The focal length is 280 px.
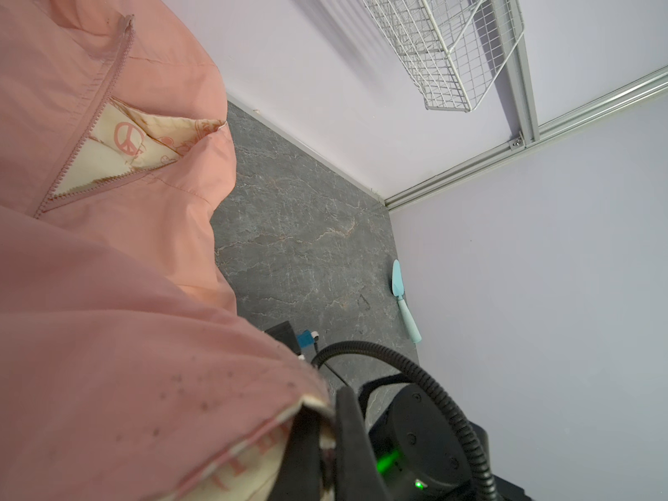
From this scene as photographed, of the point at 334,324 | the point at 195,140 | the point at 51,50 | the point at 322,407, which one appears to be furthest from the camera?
the point at 334,324

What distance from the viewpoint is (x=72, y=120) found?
0.204m

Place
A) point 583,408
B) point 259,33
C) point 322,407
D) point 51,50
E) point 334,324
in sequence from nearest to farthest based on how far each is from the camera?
point 322,407 → point 51,50 → point 259,33 → point 334,324 → point 583,408

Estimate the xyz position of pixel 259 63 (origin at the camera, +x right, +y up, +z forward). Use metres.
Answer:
(-0.121, 0.284, 0.448)

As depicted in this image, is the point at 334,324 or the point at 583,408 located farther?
the point at 583,408

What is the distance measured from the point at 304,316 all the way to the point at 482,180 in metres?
0.625

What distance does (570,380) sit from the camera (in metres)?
0.624

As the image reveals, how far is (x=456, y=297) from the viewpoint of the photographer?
779mm

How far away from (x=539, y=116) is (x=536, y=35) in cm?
23.4

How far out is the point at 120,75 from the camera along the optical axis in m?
0.255

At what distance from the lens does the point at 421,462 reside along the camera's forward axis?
156 mm

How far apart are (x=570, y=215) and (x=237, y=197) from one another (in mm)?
727

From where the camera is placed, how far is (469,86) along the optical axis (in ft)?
1.851

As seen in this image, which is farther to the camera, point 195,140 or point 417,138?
point 417,138

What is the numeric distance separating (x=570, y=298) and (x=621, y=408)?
8.10 inches

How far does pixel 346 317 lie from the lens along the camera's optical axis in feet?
1.781

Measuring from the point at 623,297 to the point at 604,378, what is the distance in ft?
0.513

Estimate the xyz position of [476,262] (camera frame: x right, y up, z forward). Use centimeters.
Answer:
(37.5, -2.9, 76.4)

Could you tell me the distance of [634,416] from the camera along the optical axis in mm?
565

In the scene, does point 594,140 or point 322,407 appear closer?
point 322,407

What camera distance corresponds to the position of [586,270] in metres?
0.636

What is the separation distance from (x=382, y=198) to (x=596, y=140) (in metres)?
0.510

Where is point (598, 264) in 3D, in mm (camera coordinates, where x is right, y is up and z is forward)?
(561, -28, 626)
